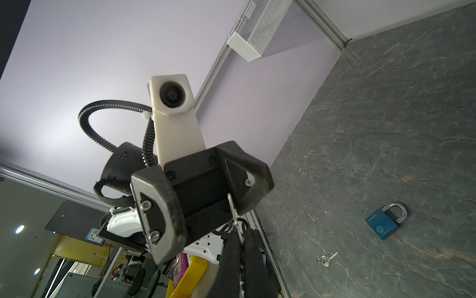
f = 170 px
physical length of the padlock:
64 millimeters
more distant: the small metal key or the padlock:
the small metal key
